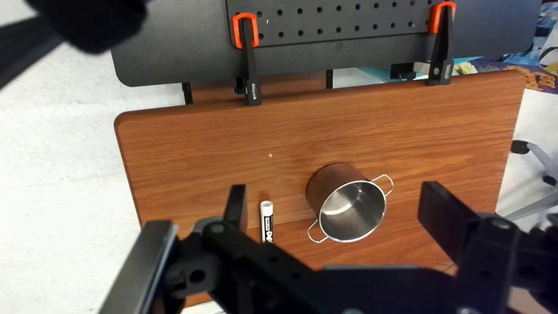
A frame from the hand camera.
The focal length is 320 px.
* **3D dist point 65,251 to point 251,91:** 49.9 in.
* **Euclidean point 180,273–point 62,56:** 45.9 in.
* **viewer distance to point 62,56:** 39.6 in.
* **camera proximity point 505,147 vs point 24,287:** Point 505,147.
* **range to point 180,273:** 4.0 in.
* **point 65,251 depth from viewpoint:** 49.5 in.
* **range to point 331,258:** 21.1 in.
